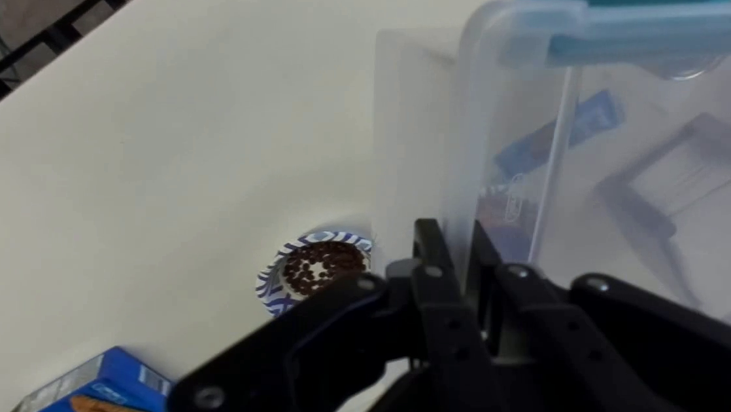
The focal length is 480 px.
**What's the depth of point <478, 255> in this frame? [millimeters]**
143

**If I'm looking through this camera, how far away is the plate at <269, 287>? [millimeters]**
525

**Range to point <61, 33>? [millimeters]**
557

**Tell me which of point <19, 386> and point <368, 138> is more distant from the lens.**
point <19, 386>

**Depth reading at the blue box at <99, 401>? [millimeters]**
554

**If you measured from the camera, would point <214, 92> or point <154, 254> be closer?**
point <214, 92>

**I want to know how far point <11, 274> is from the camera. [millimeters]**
486

